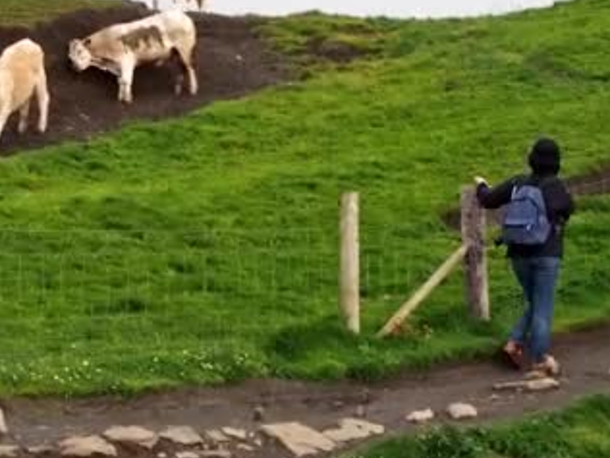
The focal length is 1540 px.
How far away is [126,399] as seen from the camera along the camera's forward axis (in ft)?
42.7

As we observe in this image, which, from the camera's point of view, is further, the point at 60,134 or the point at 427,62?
the point at 427,62

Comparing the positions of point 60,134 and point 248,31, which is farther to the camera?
point 248,31

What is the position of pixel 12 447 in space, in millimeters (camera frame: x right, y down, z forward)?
(-2126, 1585, 11198)

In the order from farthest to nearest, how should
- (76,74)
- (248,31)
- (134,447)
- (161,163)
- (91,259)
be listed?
(248,31) → (76,74) → (161,163) → (91,259) → (134,447)

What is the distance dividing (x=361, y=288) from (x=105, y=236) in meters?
3.54

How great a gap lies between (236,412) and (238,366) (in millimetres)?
949

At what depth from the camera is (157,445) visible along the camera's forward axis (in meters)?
11.7

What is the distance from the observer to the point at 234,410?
13.1 metres

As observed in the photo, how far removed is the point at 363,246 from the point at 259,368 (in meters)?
5.29

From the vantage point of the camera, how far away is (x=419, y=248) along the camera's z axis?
63.5 ft

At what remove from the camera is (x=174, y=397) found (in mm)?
13242

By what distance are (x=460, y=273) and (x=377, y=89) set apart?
512 inches

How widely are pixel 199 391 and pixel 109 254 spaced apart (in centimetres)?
529

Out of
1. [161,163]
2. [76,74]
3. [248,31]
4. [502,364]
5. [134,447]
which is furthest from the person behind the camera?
[248,31]

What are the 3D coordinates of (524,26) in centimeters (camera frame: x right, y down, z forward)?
(517, -478, 3623)

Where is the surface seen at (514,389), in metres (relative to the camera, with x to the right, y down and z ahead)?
(1.92, 1.47, 14.13)

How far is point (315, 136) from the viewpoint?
2727 cm

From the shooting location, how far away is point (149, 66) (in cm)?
3222

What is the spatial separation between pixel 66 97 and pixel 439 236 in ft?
38.8

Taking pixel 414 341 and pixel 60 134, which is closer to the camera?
pixel 414 341

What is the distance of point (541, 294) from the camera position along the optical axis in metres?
14.4

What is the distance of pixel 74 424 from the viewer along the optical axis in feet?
40.3
